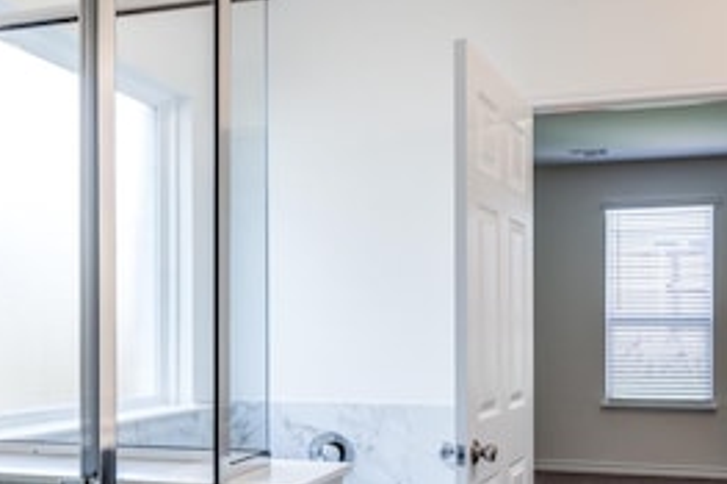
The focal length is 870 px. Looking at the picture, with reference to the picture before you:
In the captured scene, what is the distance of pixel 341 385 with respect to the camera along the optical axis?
316 cm

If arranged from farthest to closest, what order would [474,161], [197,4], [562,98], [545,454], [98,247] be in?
[545,454], [562,98], [474,161], [197,4], [98,247]

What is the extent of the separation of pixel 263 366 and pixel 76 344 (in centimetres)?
61

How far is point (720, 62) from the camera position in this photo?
9.29 feet

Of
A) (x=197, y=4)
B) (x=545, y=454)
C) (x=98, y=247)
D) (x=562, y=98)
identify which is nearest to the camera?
(x=98, y=247)

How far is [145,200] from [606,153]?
5.13 m

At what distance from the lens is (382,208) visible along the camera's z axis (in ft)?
10.5

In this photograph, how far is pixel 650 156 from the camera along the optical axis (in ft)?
21.2

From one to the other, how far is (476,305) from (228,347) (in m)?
0.81

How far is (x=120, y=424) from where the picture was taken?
5.03ft

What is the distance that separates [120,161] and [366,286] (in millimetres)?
1719

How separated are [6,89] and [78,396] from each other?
81 centimetres

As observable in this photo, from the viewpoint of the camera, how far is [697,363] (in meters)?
6.37

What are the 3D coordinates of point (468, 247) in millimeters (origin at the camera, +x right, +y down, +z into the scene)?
(283, 21, 2301)

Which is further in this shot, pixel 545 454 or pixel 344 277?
pixel 545 454

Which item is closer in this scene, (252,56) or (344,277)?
(252,56)

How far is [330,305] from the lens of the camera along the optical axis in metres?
3.22

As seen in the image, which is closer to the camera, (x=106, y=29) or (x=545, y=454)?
(x=106, y=29)

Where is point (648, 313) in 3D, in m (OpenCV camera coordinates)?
(2.20, 0.56, 6.53)

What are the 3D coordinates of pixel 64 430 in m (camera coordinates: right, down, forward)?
(-0.53, 0.34, 1.55)

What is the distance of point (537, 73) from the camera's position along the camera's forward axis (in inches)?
120

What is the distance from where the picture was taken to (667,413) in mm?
6435

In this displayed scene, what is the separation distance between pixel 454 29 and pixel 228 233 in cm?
165
